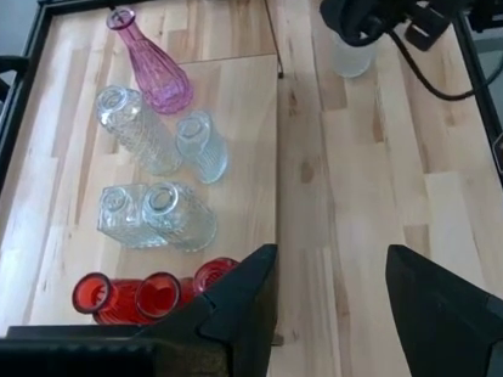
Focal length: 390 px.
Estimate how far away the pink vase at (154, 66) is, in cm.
49.4
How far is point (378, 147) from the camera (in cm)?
55.2
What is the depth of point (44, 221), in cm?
56.7
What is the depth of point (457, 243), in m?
0.483
